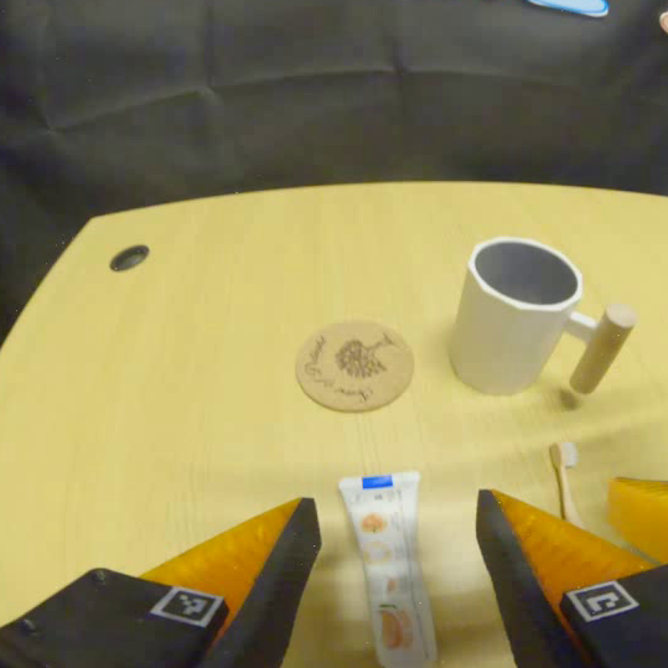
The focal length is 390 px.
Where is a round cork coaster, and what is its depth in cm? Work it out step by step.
Location: (355, 366)
Endpoints: (295, 367), (413, 367)
Span in pixels = 413 - 295 = 118 px
Actual span: about 8.9 cm
Depth = focal length * actual span / span in pixels = 390 * 8.9 / 118 = 29.4 cm
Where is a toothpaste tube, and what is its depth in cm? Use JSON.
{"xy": [389, 580], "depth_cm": 16.9}
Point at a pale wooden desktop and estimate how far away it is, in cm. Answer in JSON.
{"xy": [148, 425], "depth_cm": 24.8}
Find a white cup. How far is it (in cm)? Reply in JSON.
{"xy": [513, 320], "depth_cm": 21.9}
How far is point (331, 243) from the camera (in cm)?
43.5
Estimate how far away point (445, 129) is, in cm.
64.1
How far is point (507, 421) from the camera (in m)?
0.26
